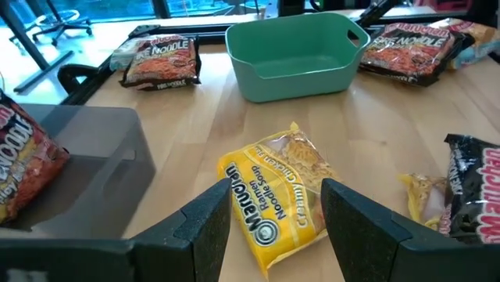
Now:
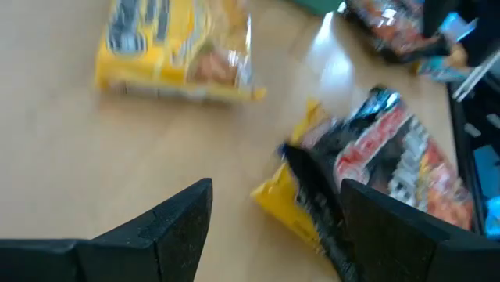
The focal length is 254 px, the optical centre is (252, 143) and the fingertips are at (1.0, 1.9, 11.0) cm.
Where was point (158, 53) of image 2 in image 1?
[288, 225]
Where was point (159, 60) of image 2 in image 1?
[292, 230]
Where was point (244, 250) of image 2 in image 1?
out of view
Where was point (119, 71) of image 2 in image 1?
[276, 257]
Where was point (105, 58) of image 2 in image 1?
[262, 253]
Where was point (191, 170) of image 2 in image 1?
out of view
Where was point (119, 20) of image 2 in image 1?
[250, 220]
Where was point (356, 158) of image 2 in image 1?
[496, 226]
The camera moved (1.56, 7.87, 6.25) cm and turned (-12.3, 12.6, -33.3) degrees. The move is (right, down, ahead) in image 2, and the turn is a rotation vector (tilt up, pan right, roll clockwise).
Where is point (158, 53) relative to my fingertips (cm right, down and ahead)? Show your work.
Same point in image 1: (288, 225)
Lens distortion: small
With the camera's turn undone = (288, 225) rotated by (12.3, -12.6, 33.3) degrees = (200, 161)
Parallax in y = 161 - 53 = 108 px
Pixels from centre = 161 - 143 = 18 px
Depth = (focal length * move down - pixels from centre * move ahead) / parallax = (254 * 7.87 - 18 * 6.25) / 108 = (1998.98 - 112.5) / 108 = 1886.48 / 108 = 17.5 cm
Right of the camera = (x - centre x) * depth / focal length = (158 - 252) * 17.5 / 254 = -6.5 cm
Down from the camera = (y - centre y) * depth / focal length = (53 - 143) * 17.5 / 254 = -6.2 cm
From the fingertips = (right, down, depth) - fingertips = (-6.5, -6.2, 17.5) - (1.0, 1.9, 11.0) = (-7.5, -8.1, 6.5) cm
Between the fingers? no
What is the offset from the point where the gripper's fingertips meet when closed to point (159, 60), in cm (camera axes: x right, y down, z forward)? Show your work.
Same point in image 1: (292, 230)
Lens distortion: small
With the camera's turn undone = (292, 230) rotated by (12.3, -12.6, 33.3) degrees = (201, 167)
Parallax in y = 167 - 60 = 107 px
Pixels from centre = 167 - 143 = 24 px
Depth = (focal length * move down - pixels from centre * move ahead) / parallax = (254 * 7.87 - 24 * 6.25) / 107 = (1998.98 - 150) / 107 = 1848.98 / 107 = 17.3 cm
Right of the camera = (x - centre x) * depth / focal length = (159 - 252) * 17.3 / 254 = -6.3 cm
Down from the camera = (y - centre y) * depth / focal length = (60 - 143) * 17.3 / 254 = -5.7 cm
From the fingertips = (right, down, depth) - fingertips = (-6.3, -5.7, 17.3) - (1.0, 1.9, 11.0) = (-7.3, -7.6, 6.3) cm
Between the fingers? no
